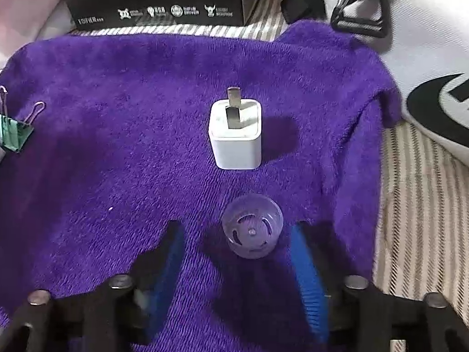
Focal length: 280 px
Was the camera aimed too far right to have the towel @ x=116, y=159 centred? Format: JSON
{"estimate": "yes"}

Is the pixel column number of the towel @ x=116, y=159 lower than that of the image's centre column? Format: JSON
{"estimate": "yes"}

